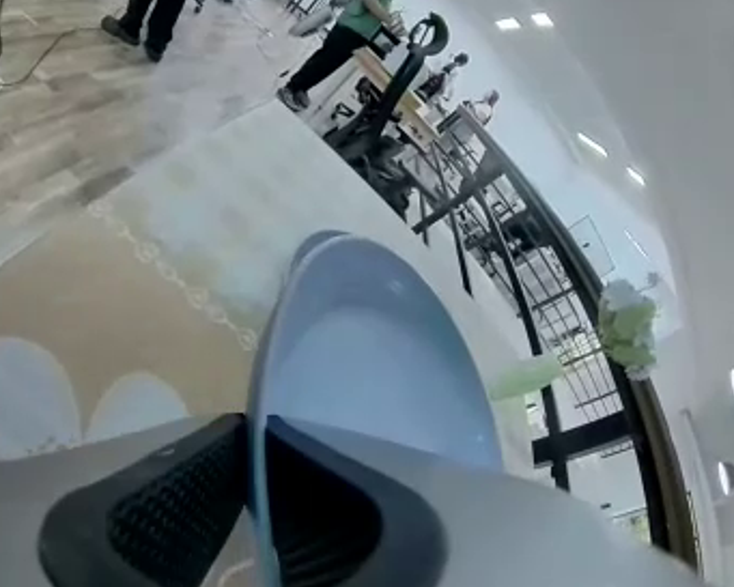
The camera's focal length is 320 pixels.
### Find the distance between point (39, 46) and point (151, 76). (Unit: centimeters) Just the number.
67

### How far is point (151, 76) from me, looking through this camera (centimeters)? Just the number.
135

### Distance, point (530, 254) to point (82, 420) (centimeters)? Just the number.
487

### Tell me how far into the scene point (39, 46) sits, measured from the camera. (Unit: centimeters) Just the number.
78

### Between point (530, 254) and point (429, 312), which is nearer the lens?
point (429, 312)

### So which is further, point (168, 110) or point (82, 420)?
point (168, 110)

